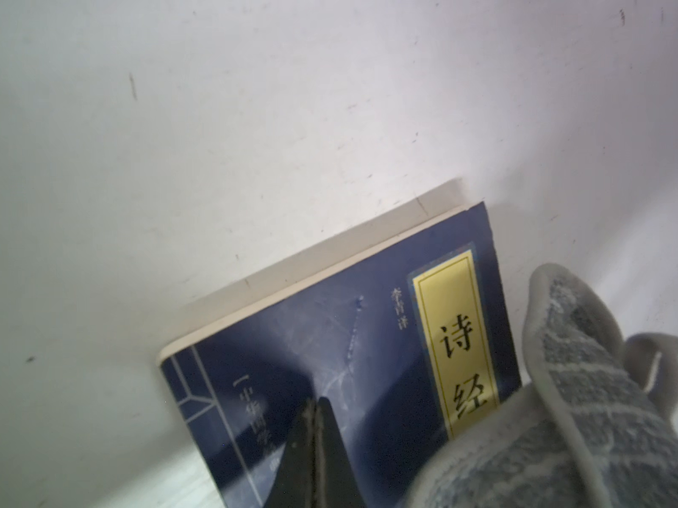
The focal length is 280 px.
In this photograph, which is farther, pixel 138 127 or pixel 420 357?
pixel 420 357

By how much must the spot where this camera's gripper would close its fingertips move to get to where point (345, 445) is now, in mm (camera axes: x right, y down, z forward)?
(9, 11, 1)

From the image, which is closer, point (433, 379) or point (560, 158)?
point (433, 379)

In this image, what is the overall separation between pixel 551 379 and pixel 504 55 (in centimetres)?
11.9

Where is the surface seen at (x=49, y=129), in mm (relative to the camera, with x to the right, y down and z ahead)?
(-64, -26, 57)

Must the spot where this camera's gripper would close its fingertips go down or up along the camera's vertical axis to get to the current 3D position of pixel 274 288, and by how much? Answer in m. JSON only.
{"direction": "up", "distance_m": 0.040}

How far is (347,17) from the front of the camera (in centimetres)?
8.7

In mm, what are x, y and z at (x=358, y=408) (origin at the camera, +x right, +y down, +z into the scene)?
(6, 49, 97)

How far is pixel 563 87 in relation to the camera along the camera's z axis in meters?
0.15

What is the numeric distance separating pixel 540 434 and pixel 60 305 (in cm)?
14.8

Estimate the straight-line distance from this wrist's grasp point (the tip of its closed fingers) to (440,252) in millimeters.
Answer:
67

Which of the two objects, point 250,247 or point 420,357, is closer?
point 250,247

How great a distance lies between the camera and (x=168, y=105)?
67mm

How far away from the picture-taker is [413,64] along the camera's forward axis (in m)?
0.10

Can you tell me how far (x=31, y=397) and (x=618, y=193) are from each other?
0.28 metres

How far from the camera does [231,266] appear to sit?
8.0 cm

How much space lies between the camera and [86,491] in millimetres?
70

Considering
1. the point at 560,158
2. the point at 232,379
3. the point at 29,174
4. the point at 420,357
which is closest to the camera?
the point at 29,174

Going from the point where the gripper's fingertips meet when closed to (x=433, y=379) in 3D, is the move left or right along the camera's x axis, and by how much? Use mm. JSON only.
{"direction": "right", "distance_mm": 43}

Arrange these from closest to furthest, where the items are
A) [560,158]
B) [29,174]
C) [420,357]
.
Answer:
1. [29,174]
2. [420,357]
3. [560,158]

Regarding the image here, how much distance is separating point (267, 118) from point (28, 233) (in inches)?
2.42

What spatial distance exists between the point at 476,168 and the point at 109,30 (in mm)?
126

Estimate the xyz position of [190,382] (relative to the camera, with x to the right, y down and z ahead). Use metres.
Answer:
(-0.041, 0.033, 0.075)

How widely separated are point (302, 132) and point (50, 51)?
5.8 cm

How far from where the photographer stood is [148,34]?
0.06 metres

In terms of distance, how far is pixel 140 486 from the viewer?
0.08 m

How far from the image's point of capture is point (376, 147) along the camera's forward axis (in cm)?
9.7
